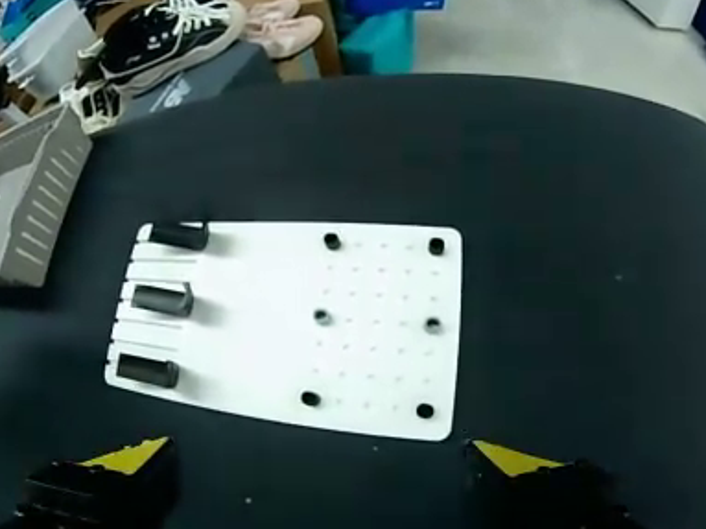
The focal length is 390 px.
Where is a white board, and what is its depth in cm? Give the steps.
Position in the image: (253, 347)
Opposite edges: (276, 421), (294, 223)
Apparent span = √((294 - 276)² + (421 - 223)²) = 199 px
True span ≈ 15.9 cm
Depth = focal length · true span / apparent span = 390 · 15.9 / 199 = 31.2 cm
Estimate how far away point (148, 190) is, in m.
0.382
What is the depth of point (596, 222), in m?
0.268
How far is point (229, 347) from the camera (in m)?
0.299
